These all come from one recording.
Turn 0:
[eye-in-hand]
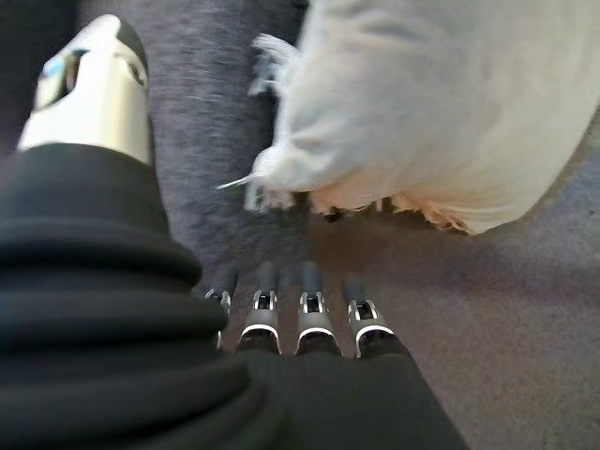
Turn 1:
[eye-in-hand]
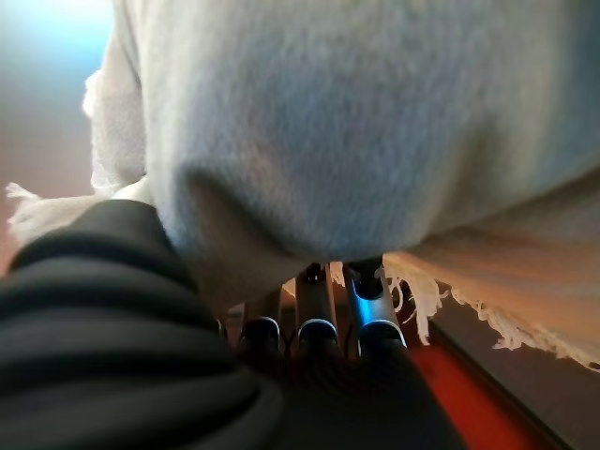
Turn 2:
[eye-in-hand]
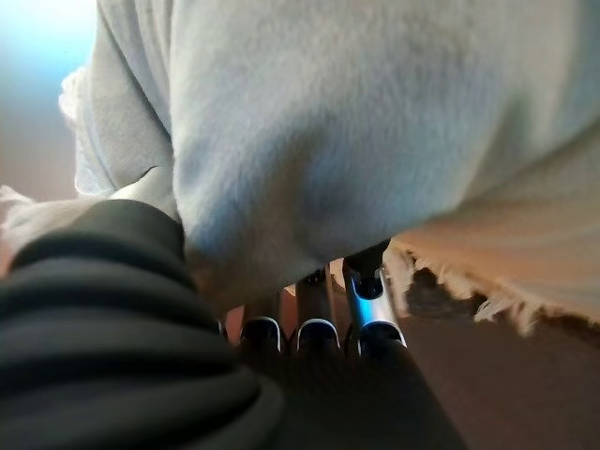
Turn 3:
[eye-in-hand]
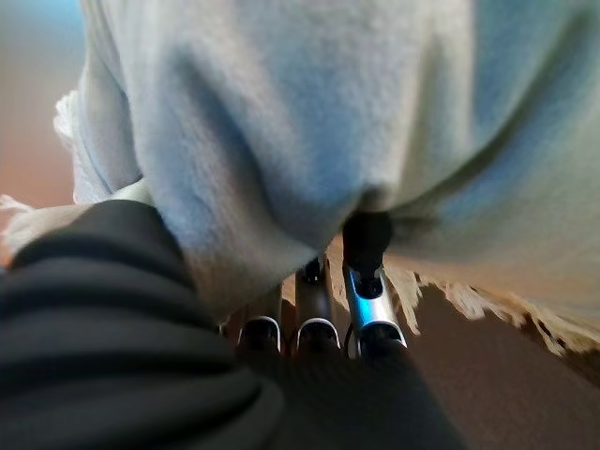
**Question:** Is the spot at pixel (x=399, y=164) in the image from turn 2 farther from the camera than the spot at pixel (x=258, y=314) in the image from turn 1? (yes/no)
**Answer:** No

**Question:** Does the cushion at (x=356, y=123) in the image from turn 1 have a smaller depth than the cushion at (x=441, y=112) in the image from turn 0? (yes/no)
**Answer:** Yes

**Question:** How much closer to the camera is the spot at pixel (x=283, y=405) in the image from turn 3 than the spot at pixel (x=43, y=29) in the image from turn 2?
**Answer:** 44.1 cm

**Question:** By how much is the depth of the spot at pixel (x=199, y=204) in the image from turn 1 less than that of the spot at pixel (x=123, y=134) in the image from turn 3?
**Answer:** 2.7 cm

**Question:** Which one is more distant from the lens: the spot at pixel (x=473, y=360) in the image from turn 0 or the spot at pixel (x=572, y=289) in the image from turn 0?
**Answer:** The spot at pixel (x=473, y=360) in the image from turn 0

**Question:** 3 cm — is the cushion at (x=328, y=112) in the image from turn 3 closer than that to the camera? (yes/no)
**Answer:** No

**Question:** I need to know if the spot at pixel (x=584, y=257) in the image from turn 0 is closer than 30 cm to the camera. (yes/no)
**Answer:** No

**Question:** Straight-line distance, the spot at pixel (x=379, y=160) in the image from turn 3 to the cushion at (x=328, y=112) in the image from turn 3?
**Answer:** Roughly 1.5 cm

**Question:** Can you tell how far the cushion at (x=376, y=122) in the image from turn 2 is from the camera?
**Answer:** Roughly 5.7 cm

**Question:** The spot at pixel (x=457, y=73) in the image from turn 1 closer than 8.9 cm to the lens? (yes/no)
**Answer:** Yes

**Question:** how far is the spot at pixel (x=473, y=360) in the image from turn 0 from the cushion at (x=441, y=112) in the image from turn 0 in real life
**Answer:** Roughly 41.3 cm

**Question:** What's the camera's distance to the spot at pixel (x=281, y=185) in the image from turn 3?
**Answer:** Roughly 6.6 cm

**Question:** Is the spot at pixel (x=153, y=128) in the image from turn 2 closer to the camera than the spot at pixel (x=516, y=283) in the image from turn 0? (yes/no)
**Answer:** Yes

